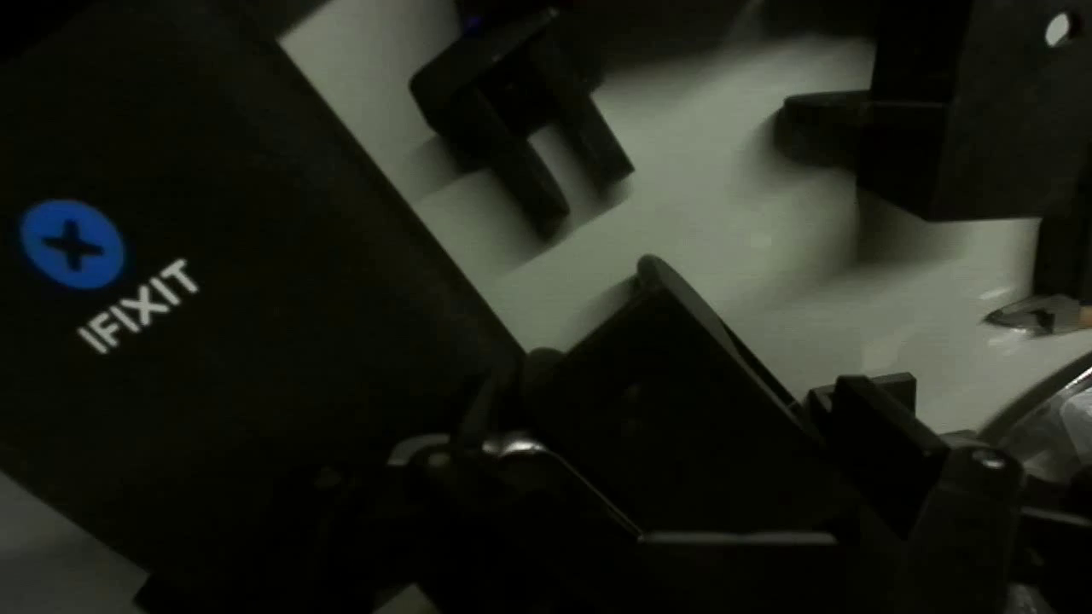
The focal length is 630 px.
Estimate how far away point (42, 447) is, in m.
0.17
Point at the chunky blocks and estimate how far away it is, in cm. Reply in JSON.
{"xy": [964, 161], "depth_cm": 13.6}
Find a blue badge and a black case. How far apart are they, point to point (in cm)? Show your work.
Blue badge: at (95, 225), depth: about 14.4 cm
Black case: at (255, 153), depth: about 14.4 cm
Offset across the image: about 4.0 cm
Depth offset = 14.4 - 14.4 = 0.0 cm
Total distance = sqrt(offset across the image^2 + depth offset^2) = sqrt(4.0^2 + 0.0^2) = 4.0 cm
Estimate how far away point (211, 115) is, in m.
0.14
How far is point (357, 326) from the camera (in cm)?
16.4
